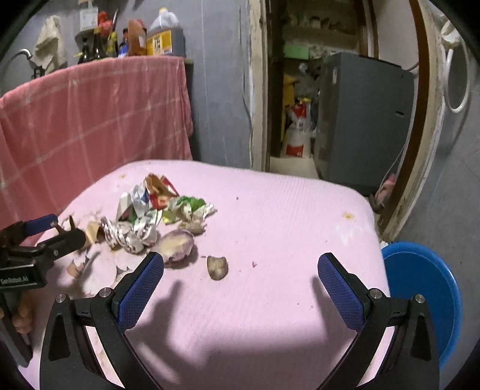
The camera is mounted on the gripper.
Query: Relative to the camera, what is the 3D location of the small brown scrap? Give three values in mm along the axes x right, y down, z forward.
Result: (-16, 53, 138)
Query: What is the position of the pale purple peel expressed in the camera frame? Axes: x right, y down, z forward. Answer in mm.
Result: (-51, 37, 145)
